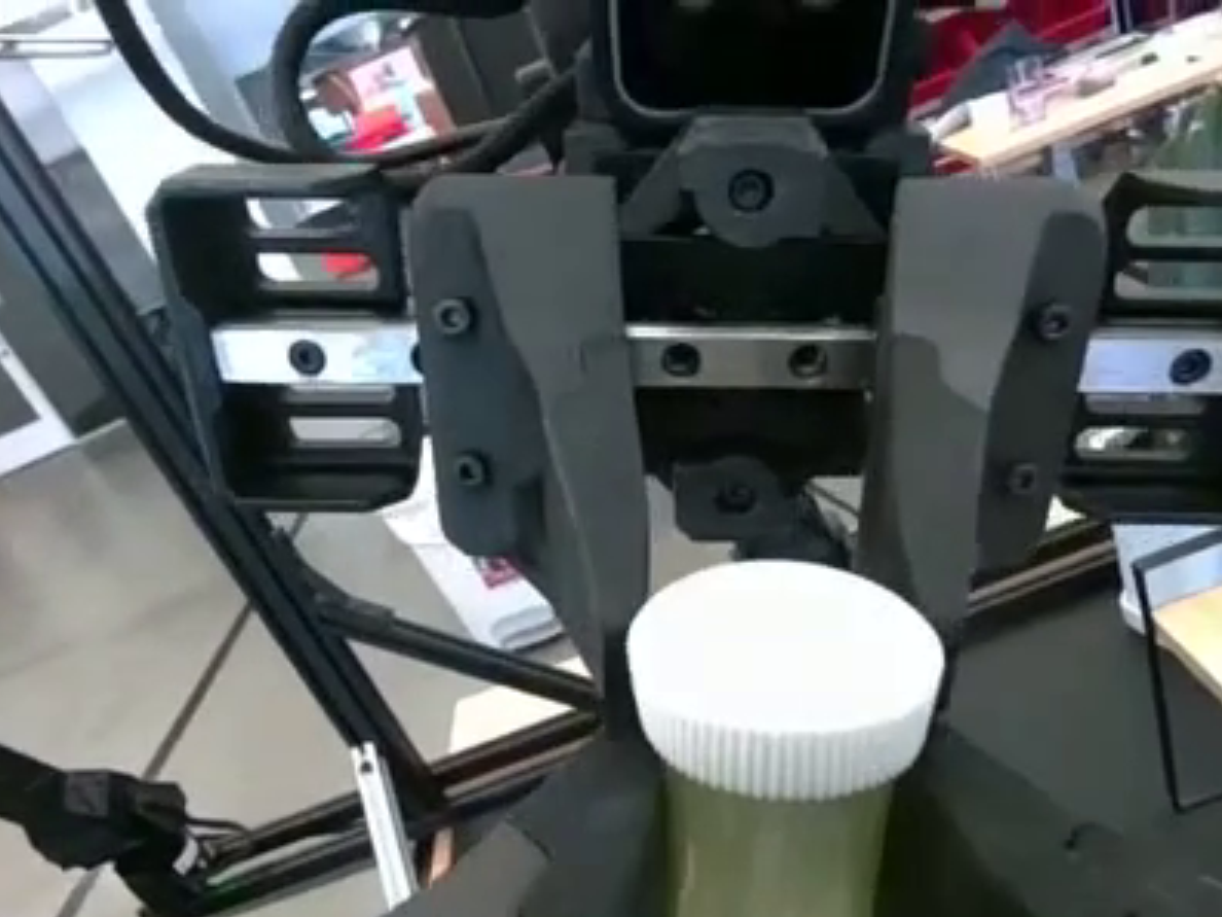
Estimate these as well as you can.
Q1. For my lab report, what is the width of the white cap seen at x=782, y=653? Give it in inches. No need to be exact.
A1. Roughly 1 inch

